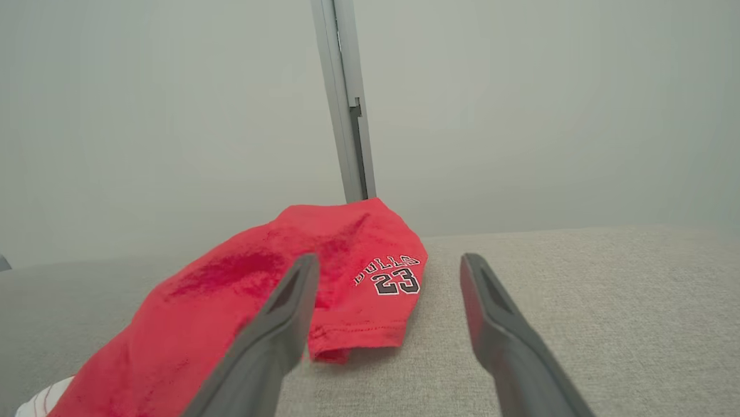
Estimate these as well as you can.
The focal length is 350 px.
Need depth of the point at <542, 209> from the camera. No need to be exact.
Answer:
Approximately 28 in.
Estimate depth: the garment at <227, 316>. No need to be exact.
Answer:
Estimated at 10 in.
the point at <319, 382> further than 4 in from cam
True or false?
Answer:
true
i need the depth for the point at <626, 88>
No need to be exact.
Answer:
About 24 in.
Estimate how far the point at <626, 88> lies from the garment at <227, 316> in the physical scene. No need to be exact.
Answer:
Around 28 in.
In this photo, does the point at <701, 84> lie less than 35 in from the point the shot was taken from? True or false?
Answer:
true
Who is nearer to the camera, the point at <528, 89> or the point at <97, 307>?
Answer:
The nearer one is the point at <97, 307>.
